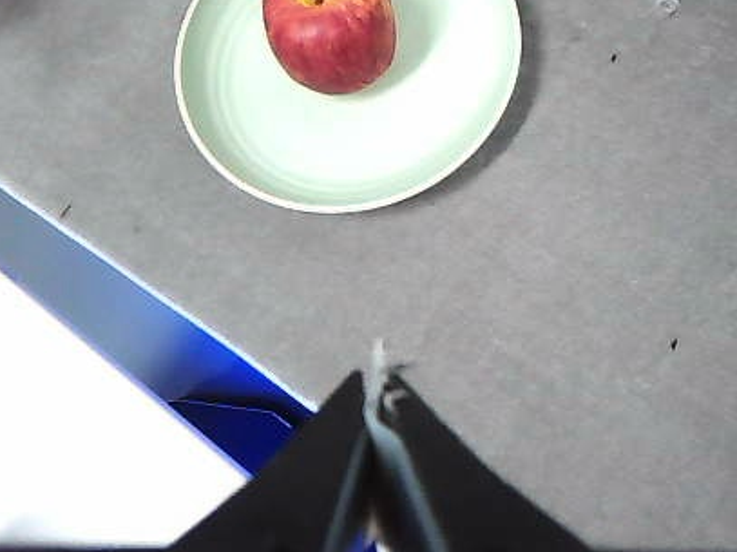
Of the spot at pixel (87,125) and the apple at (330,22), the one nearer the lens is the apple at (330,22).
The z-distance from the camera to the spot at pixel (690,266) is 421 millimetres.
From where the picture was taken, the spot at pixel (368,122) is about 462 millimetres away.
